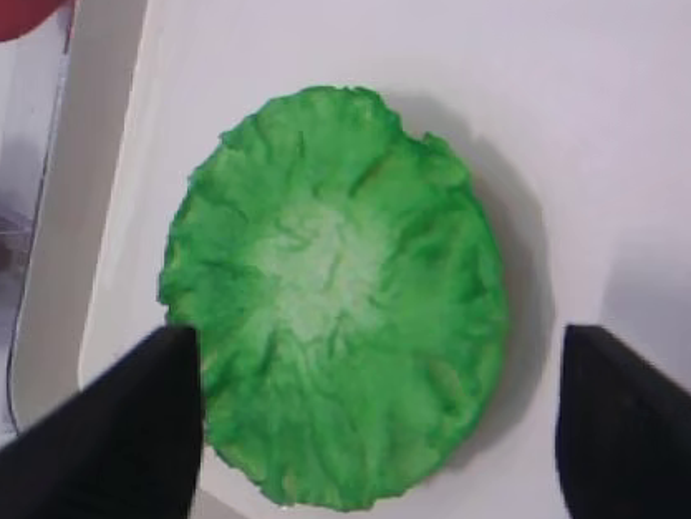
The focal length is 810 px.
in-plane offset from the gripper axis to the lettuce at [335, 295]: Left: 1.2 centimetres; down: 3.6 centimetres.
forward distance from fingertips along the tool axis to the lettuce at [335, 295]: 9.6 centimetres.
